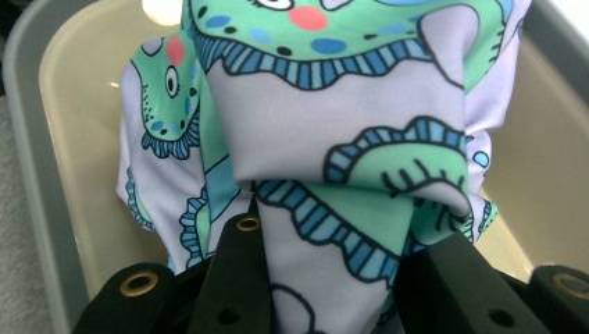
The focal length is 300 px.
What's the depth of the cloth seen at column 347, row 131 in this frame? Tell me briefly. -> 2.1 inches from the camera.
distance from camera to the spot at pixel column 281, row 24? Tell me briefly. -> Around 2.5 inches.
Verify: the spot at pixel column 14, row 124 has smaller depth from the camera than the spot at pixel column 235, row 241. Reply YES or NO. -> NO.
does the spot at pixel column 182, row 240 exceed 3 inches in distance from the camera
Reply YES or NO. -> YES.
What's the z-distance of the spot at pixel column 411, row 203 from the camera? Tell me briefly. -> 2.3 inches from the camera.
